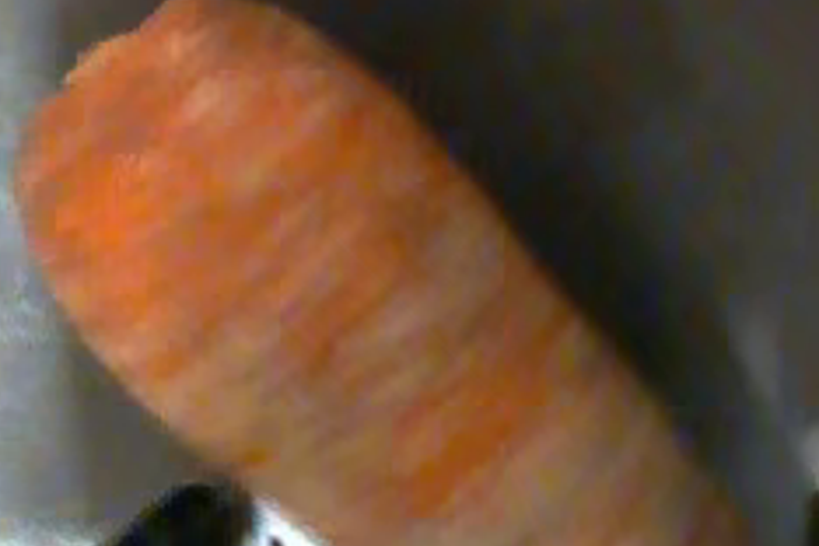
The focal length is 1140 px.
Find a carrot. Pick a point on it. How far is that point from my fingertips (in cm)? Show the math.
Where the fingertips would meet: at (500, 545), depth ≈ 9.5 cm
Carrot: at (313, 302), depth ≈ 7.3 cm
Forward = object depth - fingertip depth = 7.3 - 9.5 = -2.2 cm
Right of the fingertips ≈ -1.2 cm
Down from the fingertips ≈ -2.3 cm
Distance = sqrt(forward^2 + right^2 + down^2) = sqrt((-2.2)^2 + (-1.2)^2 + (-2.3)^2) = 3.4 cm
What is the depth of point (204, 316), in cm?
7.2
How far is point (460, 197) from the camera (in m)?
0.081
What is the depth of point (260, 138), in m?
0.072
